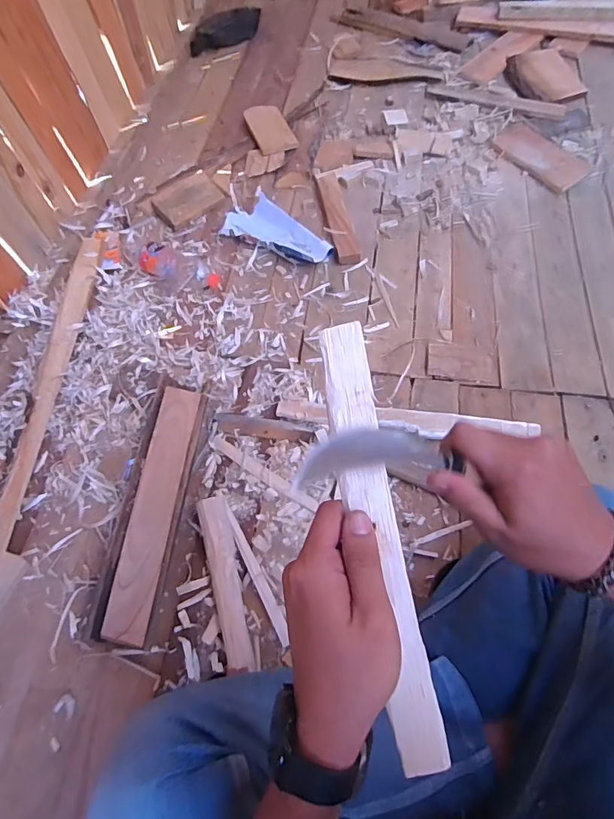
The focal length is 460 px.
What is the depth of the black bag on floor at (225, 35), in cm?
150.9
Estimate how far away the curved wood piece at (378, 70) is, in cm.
139.6
